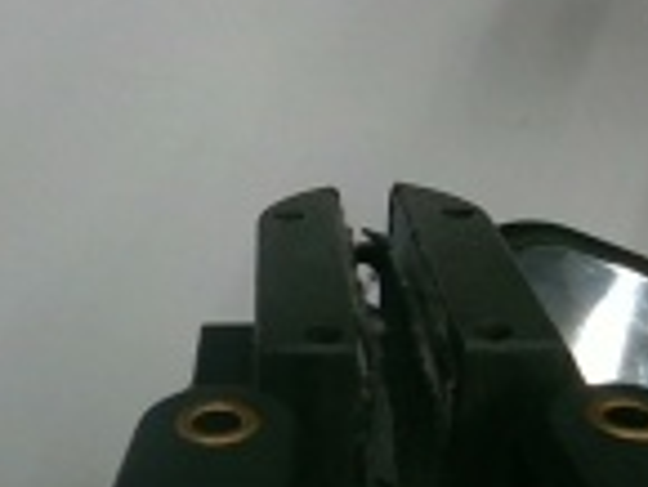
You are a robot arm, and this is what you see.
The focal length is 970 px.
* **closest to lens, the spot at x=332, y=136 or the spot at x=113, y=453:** The spot at x=113, y=453
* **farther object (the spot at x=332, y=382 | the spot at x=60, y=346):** The spot at x=60, y=346
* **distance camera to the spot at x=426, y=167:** 257 mm
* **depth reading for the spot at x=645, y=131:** 283 mm
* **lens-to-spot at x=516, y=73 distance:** 282 mm
